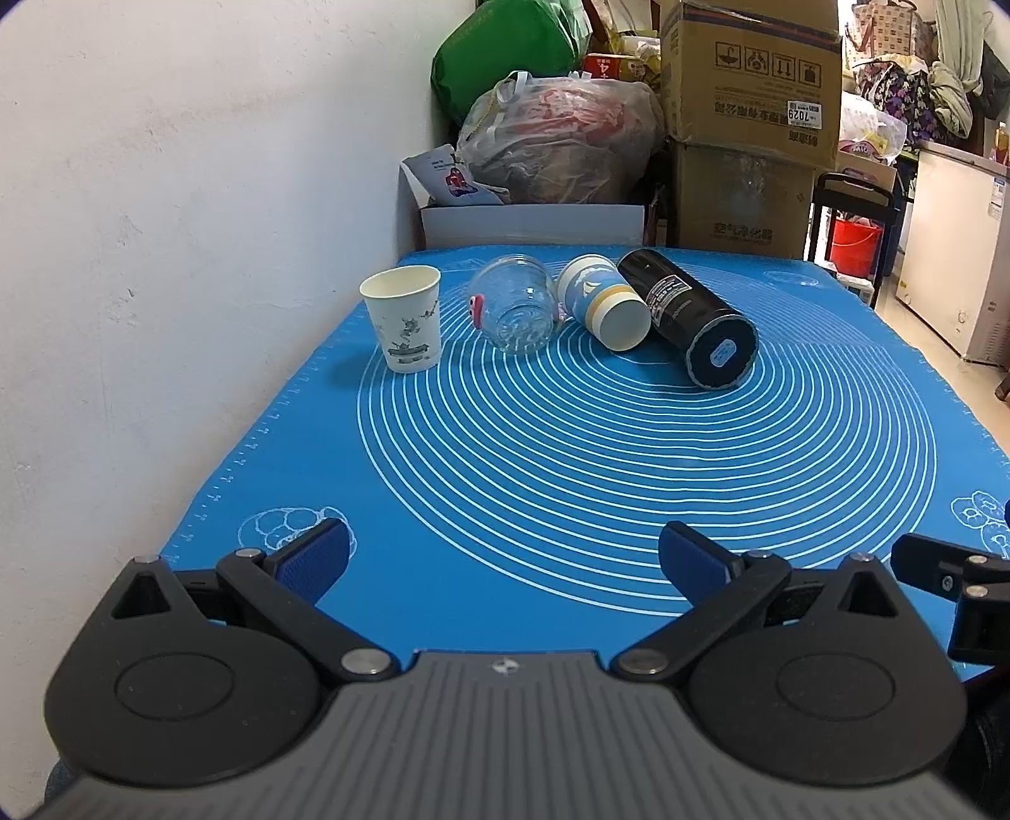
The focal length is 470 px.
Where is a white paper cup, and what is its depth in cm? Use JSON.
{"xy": [401, 297], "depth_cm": 36.1}
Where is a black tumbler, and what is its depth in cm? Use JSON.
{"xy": [717, 340], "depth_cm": 33.7}
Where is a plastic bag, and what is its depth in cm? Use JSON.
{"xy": [573, 137], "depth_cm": 67.7}
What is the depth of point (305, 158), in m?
0.430
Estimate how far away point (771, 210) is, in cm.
66.1
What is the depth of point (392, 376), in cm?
41.0
